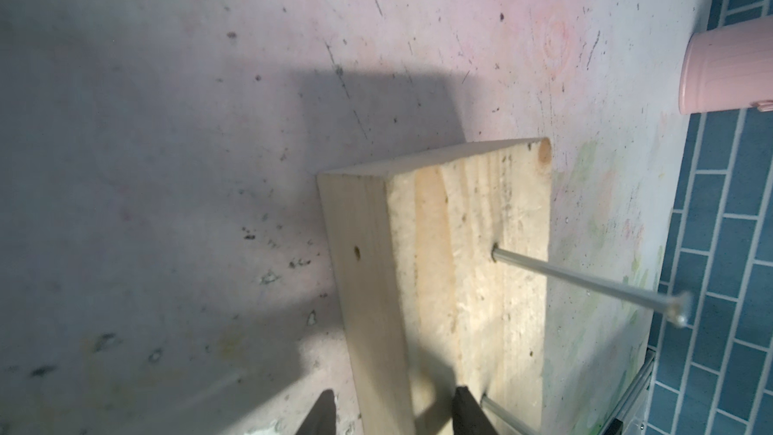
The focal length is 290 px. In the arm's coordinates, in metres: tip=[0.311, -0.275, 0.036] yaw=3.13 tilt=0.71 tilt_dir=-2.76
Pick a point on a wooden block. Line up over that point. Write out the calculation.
Wooden block: pixel (460, 241)
Spot straight below the gripper: (393, 394)
Error right in the picture ≈ 0.015 m
Error up in the picture ≈ 0.048 m
Picture right, in the arm's axes = (cos(yaw), sin(yaw)) = (cos(3.13), sin(3.13)) = (-1.000, 0.012)
Picture up, in the arm's axes = (-sin(yaw), cos(yaw)) = (-0.012, -1.000)
Move = error right × picture right + error up × picture up = 0.015 × (-1.000, 0.012) + 0.048 × (-0.012, -1.000) = (-0.016, -0.048) m
New position = tip + move = (0.311, -0.275) + (-0.016, -0.048) = (0.295, -0.323) m
Length of the move = √((-0.016)² + (-0.048)²) = 0.051 m
Already lined up (within 0.02 m)? 0.051 ≥ 0.02, so no
